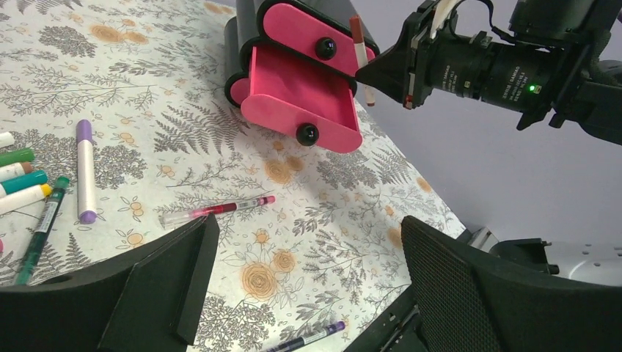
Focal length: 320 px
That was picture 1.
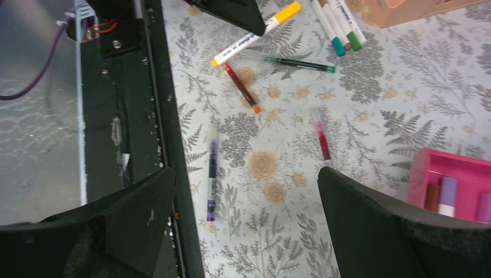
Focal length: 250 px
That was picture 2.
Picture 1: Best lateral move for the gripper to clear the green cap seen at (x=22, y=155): right.
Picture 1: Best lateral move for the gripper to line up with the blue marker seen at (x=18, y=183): left.
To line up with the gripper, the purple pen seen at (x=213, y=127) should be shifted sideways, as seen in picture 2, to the right.
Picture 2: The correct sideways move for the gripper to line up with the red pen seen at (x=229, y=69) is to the left.
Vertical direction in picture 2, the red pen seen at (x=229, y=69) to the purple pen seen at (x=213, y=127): down.
